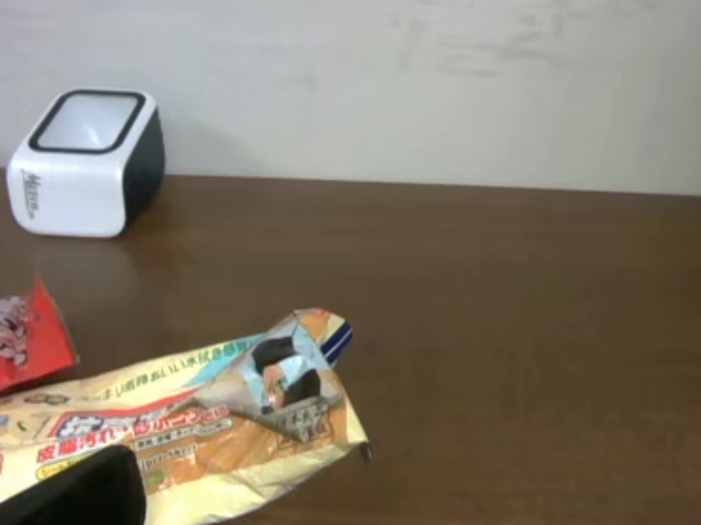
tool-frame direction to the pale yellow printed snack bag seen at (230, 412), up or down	down
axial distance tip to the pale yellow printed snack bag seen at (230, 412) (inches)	6
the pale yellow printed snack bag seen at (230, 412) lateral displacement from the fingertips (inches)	left 4
